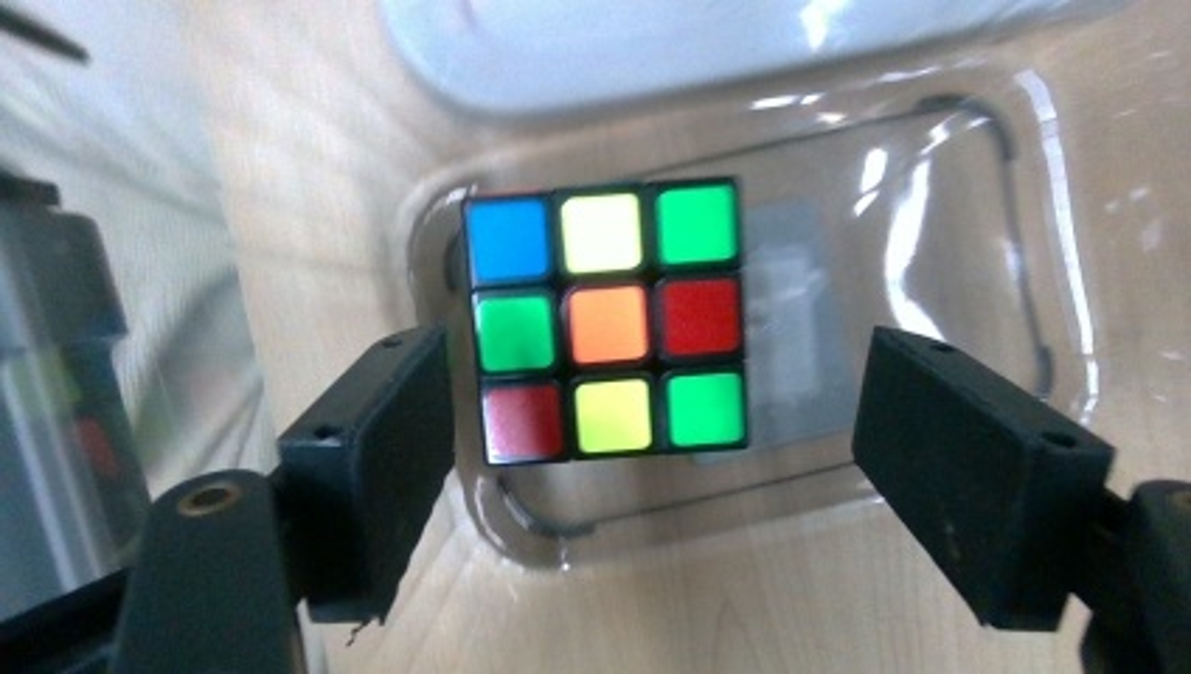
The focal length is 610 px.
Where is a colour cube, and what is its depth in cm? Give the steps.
Position in the image: (602, 262)
Edges: (476, 331), (743, 312)
Apparent size = sqrt((743 - 476)^2 + (331 - 312)^2) = 268 px
Actual size ≈ 5.4 cm
Distance from the camera = focal length * actual size / apparent size = 610 * 5.4 / 268 = 12.3 cm
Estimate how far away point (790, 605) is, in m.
0.192
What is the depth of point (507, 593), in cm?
19.0
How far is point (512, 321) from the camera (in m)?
0.125
